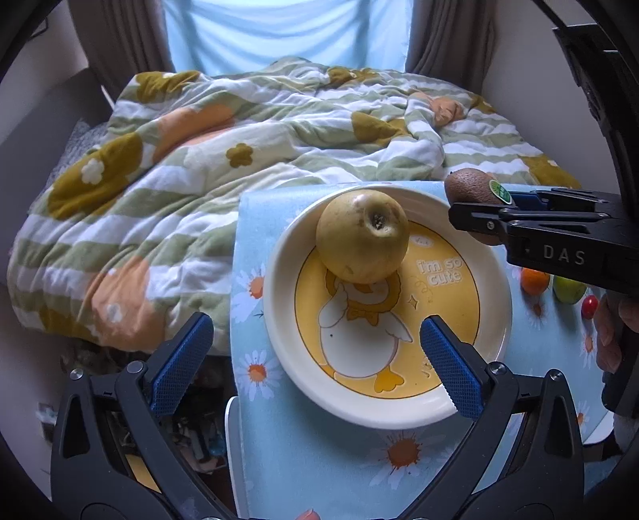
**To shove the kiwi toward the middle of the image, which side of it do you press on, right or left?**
Right.

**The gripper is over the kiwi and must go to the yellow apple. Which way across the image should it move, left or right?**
Left.

